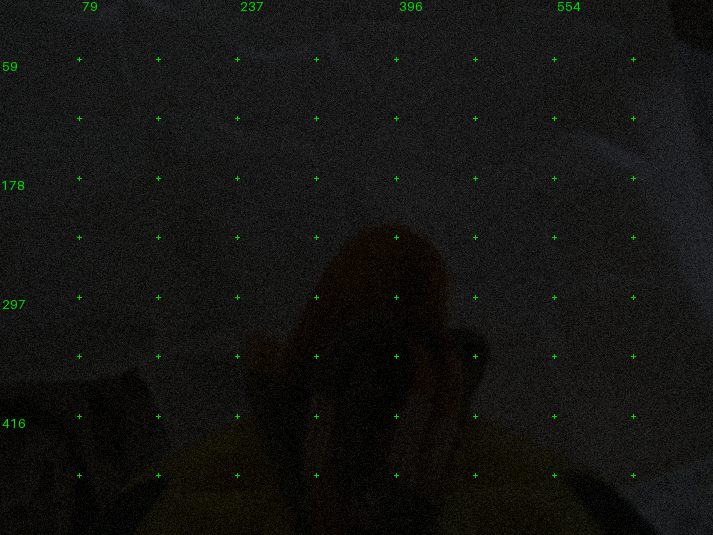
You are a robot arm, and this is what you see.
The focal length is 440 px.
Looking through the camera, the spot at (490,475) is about 65 millimeters away.
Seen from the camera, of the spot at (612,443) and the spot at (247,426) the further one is the spot at (612,443).
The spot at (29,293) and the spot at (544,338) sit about 233 millimeters from each other.
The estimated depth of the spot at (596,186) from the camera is 205 millimeters.
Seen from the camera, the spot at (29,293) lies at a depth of 196 millimeters.
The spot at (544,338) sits 191 millimeters from the camera.
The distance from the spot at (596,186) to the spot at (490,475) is 182 millimeters.
